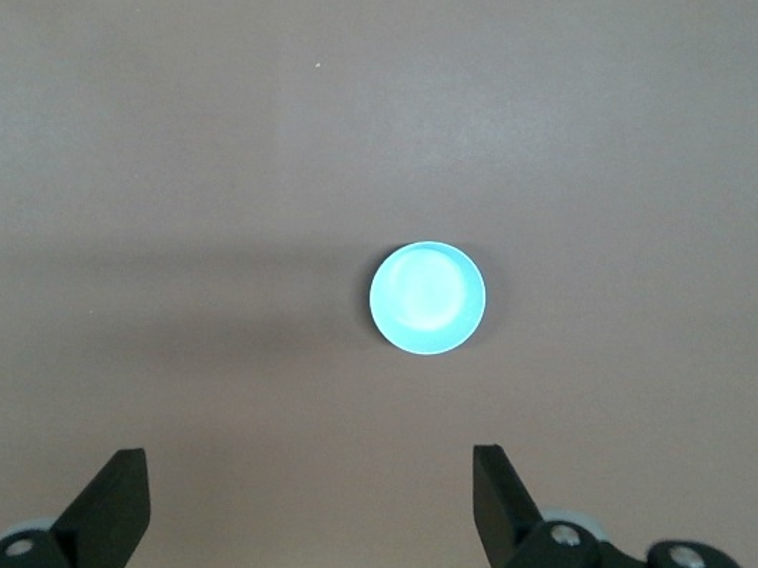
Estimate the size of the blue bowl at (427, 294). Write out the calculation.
Actual span ≈ 12.2 cm
Edge pixels: (370, 298), (484, 298)
Span in pixels = 484 − 370 = 114 px
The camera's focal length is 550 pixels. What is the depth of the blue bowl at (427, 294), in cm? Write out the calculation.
Depth = focal length × actual span / span in pixels = 550 × 12.2 / 114 = 58.9 cm
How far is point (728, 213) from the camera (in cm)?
59.9
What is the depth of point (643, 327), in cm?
62.0
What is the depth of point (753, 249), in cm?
60.3
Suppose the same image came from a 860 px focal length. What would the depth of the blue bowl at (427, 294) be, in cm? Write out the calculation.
Depth = focal length × actual span / span in pixels = 860 × 12.2 / 114 = 92.0 cm
